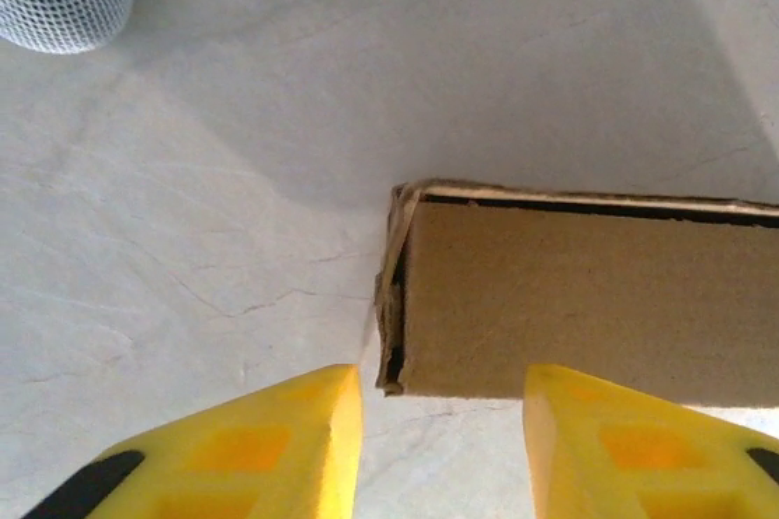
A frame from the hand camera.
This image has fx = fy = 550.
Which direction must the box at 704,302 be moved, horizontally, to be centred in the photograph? left
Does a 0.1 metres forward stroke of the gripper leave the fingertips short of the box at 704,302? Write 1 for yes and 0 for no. 0
